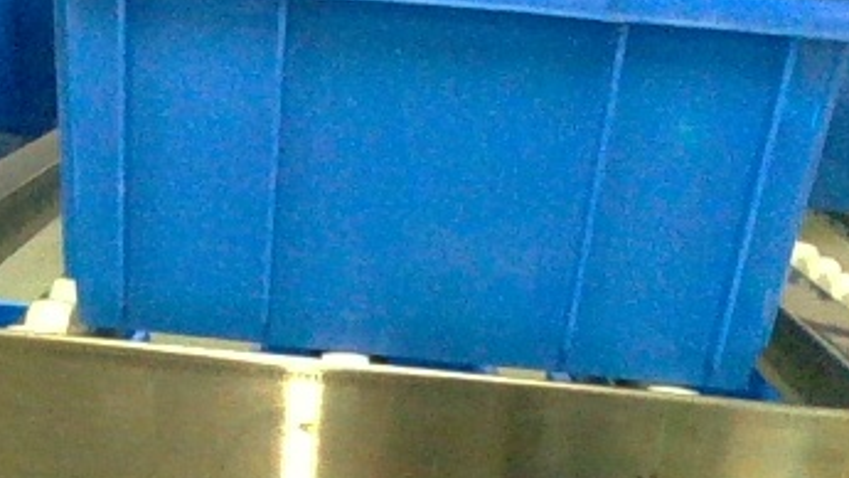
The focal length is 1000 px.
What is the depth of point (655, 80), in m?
0.391
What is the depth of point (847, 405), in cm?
41.8
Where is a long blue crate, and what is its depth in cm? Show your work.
Location: (281, 121)
Endpoints: (63, 130), (804, 197)
Apparent size = √((804 - 63)² + (197 - 130)²) = 744 px
True size ≈ 30.9 cm
Distance from the camera = focal length · true size / apparent size = 1000 · 30.9 / 744 = 41.5 cm
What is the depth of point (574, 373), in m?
0.442
